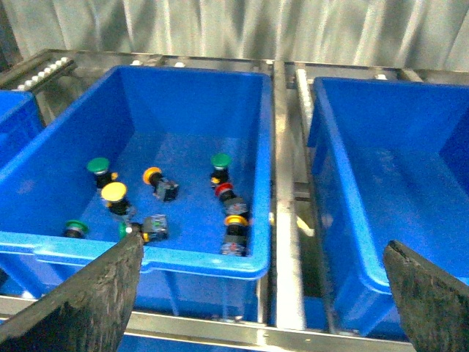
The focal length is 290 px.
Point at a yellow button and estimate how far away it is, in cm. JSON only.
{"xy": [114, 191], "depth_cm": 48.5}
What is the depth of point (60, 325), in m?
0.061
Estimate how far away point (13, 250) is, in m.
0.315
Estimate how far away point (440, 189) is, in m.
0.623
